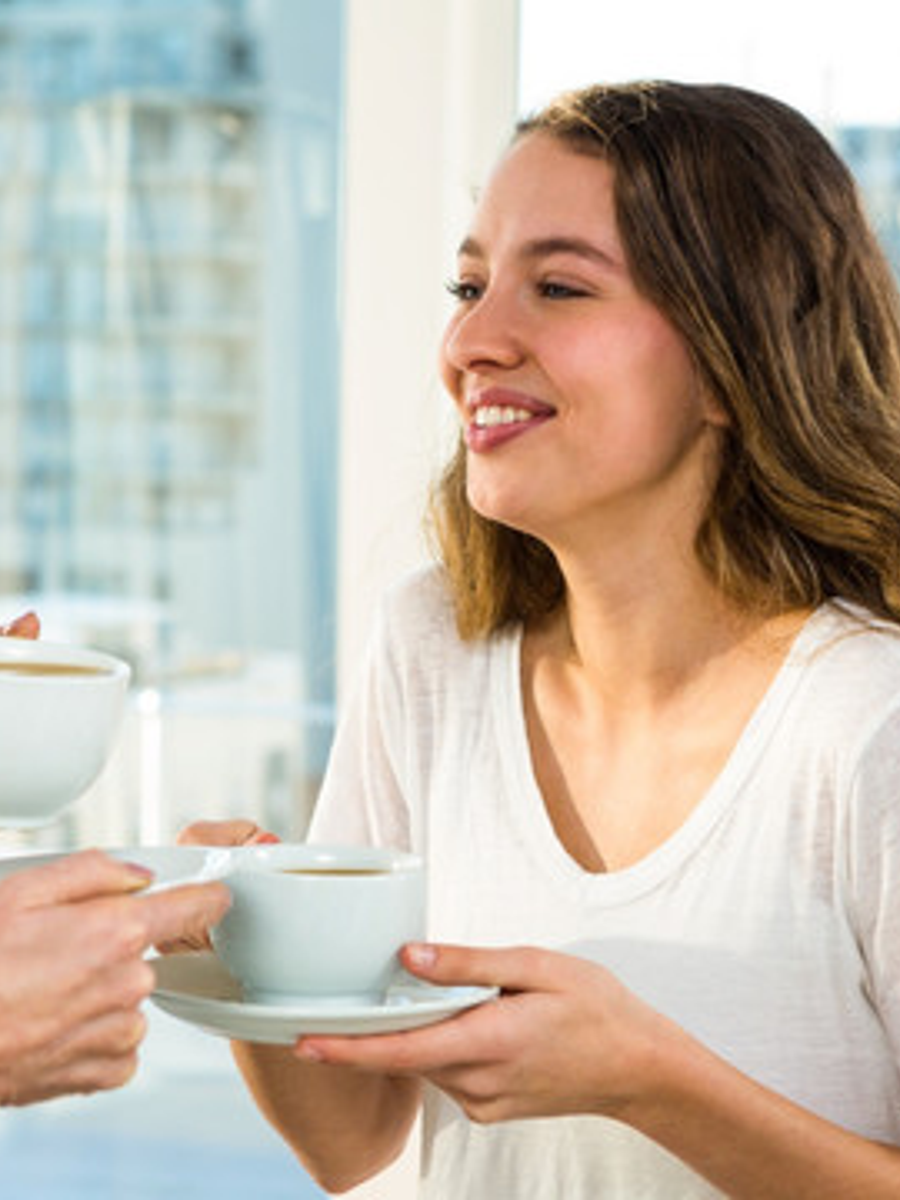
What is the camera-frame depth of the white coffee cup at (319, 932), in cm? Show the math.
Edges: (212, 930), (424, 930)
Actual span across the line of sight ~ 12.0 cm
Span in the image = 424 - 212 = 212 px
Focal length ~ 1990 px
Distance from the camera = focal length * actual span / span in the image = 1990 * 12.0 / 212 = 112.6 cm
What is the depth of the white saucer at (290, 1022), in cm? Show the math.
Edges: (153, 961), (492, 1000)
Actual span across the line of sight ~ 18.9 cm
Span in the image = sqrt((492 - 153)**2 + (1000 - 961)**2) = 341 px
Distance from the camera = focal length * actual span / span in the image = 1990 * 18.9 / 341 = 110.3 cm
